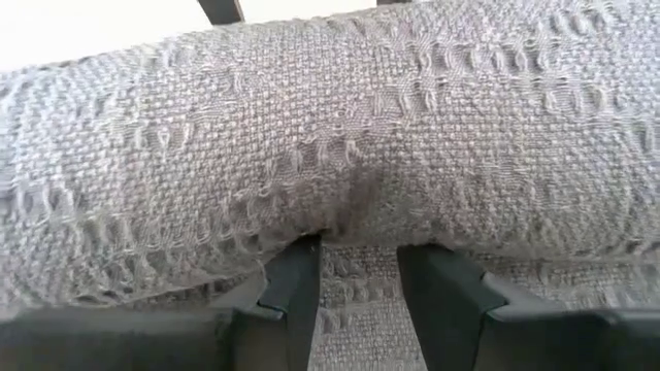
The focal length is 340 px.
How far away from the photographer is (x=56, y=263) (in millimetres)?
83

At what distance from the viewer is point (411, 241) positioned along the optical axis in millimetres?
93

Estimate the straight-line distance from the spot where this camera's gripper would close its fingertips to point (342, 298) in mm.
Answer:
19

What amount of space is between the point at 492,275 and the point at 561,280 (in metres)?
0.05

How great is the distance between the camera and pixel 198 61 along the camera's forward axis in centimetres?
8.5

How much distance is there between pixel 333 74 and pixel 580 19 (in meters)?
0.07

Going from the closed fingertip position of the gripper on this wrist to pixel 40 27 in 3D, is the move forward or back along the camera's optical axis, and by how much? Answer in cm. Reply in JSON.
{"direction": "forward", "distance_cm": 10.2}

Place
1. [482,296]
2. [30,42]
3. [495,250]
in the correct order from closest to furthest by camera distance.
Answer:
[482,296], [495,250], [30,42]

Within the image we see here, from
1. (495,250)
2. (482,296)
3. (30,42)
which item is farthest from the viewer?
(30,42)

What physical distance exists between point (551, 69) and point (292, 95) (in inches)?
2.52

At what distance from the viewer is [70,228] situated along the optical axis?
81 millimetres

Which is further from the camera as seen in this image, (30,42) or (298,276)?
(30,42)

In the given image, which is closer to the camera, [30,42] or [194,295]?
[194,295]

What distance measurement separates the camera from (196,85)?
0.270ft

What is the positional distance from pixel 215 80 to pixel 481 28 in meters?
0.07

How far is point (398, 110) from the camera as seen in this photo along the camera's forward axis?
78 mm

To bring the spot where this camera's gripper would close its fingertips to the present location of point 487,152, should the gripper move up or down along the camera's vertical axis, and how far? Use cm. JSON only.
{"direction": "up", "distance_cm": 2.8}

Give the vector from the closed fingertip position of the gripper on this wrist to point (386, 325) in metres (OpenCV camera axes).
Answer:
(0.008, 0.027, 0.002)

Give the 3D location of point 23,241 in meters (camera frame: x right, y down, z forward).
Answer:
(-0.075, 0.013, 0.080)

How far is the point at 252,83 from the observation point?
82 millimetres

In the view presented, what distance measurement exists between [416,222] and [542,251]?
3.8cm

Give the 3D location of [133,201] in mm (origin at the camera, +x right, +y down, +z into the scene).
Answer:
(-48, 3, 80)

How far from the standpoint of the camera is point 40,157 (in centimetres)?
8.0

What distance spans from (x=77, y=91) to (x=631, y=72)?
0.14 m

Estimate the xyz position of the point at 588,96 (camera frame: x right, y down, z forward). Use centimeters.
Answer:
(6.2, -2.2, 8.0)

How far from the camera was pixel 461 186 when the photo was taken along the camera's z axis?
0.08m

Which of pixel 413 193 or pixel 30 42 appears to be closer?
pixel 413 193
